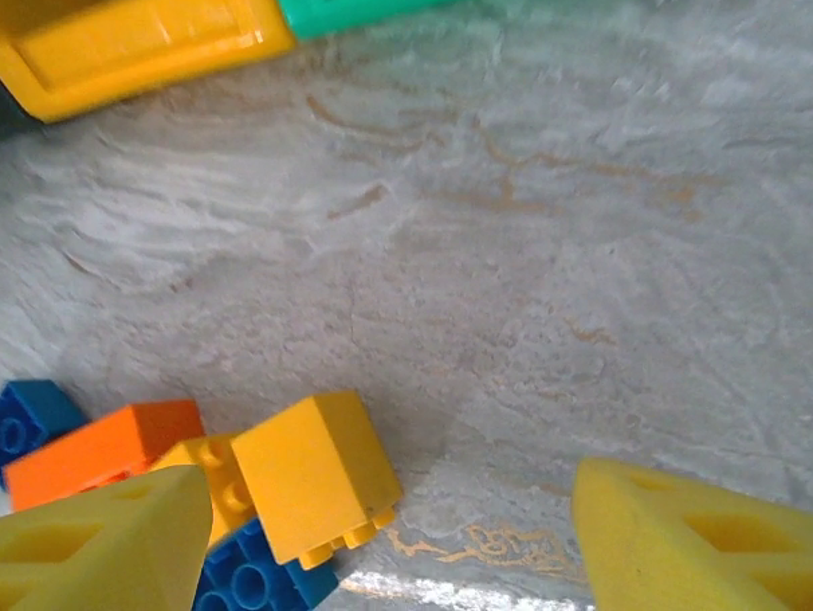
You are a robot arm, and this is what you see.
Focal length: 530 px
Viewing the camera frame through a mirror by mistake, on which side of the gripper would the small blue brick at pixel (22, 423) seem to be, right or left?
right
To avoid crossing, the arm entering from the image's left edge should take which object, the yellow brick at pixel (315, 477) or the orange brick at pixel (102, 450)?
the orange brick
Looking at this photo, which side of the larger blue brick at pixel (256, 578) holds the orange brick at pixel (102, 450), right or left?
left
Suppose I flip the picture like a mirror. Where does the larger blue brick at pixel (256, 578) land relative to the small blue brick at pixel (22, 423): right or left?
left
